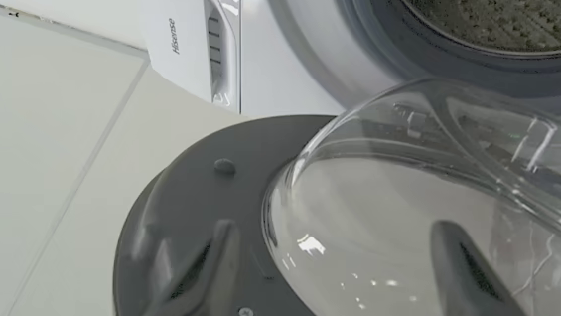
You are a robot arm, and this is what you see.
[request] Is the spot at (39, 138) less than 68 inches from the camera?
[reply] Yes
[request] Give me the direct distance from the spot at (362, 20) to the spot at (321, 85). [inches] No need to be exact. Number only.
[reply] 4
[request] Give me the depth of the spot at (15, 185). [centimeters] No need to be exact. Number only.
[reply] 124
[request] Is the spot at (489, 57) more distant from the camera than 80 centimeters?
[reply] No
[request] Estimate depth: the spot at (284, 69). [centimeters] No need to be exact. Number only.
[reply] 57
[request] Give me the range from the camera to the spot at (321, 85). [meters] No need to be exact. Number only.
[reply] 0.57
